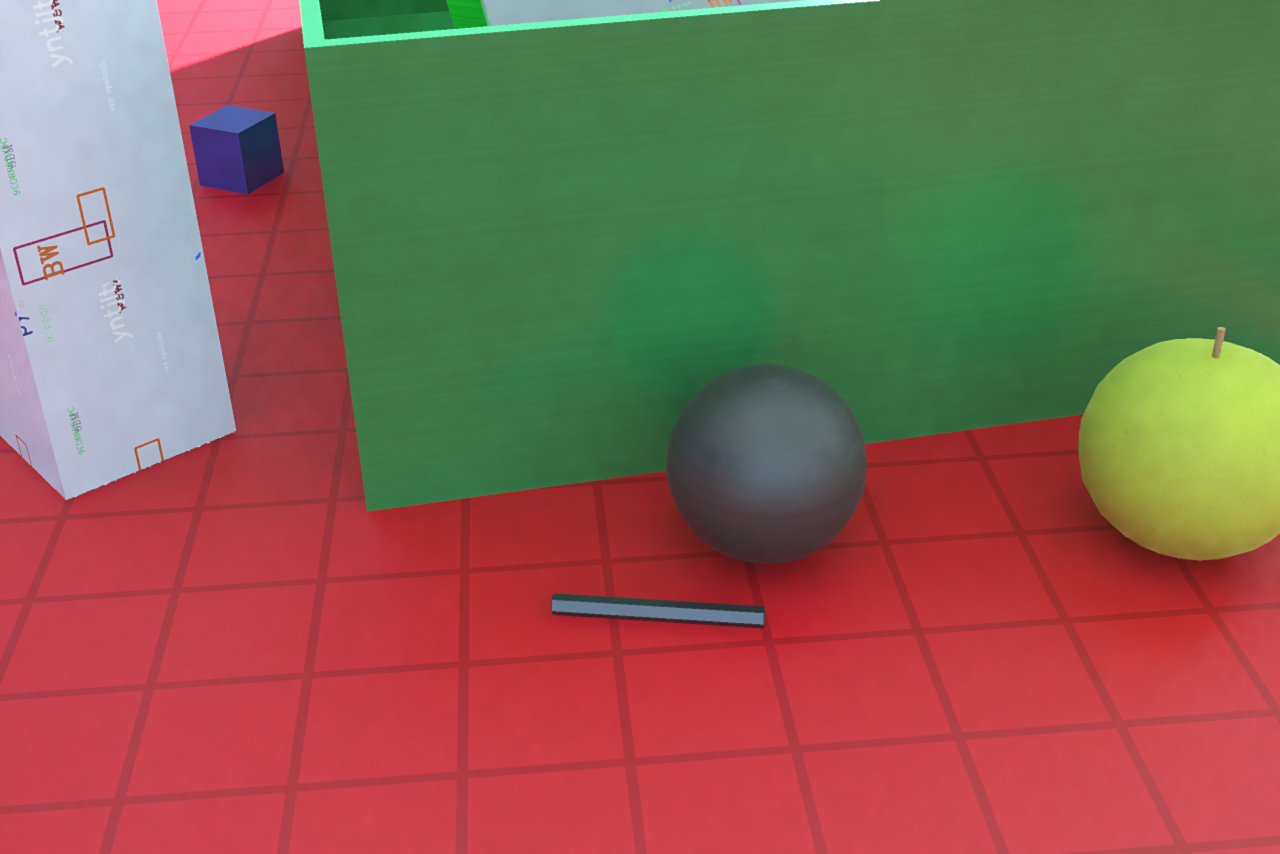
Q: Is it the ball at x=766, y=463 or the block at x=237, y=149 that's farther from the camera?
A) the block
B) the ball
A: A
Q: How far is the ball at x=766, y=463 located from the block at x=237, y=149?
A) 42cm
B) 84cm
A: A
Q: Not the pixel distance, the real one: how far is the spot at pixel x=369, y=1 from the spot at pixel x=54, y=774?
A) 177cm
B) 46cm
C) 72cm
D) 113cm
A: C
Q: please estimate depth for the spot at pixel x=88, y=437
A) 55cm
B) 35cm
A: A
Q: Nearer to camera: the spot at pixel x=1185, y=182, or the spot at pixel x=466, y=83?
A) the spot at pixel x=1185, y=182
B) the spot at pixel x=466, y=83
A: B
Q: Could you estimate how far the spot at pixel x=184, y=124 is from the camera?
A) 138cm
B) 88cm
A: B
